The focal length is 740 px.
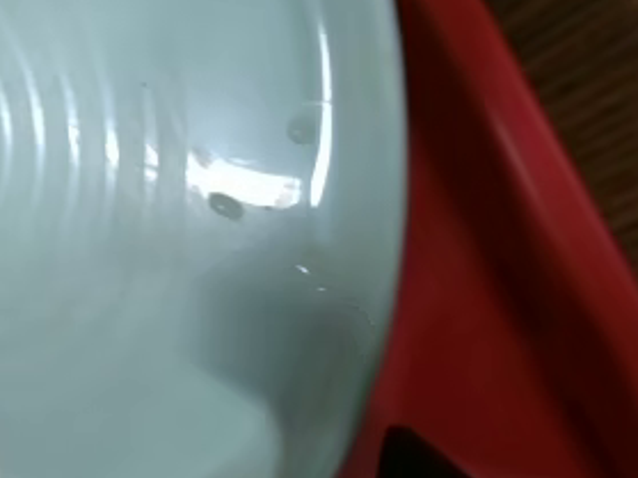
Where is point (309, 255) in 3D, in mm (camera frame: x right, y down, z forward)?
(-2, 2, 104)

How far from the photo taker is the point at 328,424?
10.5 cm

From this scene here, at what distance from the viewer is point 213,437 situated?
4.63 inches

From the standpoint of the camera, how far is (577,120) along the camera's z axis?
3.71 inches

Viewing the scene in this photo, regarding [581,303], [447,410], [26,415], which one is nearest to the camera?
[581,303]

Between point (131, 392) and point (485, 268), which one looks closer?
point (485, 268)

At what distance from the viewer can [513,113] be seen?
8.1 centimetres

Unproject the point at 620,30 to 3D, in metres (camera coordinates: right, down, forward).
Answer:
(0.034, -0.024, 0.090)

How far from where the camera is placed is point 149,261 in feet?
0.375

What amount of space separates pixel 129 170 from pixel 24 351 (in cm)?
4.3

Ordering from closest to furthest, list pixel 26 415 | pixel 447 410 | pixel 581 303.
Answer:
pixel 581 303 → pixel 447 410 → pixel 26 415

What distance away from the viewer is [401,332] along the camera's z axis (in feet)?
0.349

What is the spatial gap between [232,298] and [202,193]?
0.016 meters

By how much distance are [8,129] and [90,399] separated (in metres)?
0.049

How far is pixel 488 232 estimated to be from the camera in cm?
9.7

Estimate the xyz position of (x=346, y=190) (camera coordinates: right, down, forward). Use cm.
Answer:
(0.3, -0.6, 9.8)

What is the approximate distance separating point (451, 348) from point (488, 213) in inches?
0.77

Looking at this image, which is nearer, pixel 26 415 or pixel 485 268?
pixel 485 268

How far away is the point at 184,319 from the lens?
4.50 inches

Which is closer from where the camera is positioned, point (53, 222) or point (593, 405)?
point (593, 405)

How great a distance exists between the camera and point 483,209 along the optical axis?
0.096m

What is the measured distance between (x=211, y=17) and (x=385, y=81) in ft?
0.093
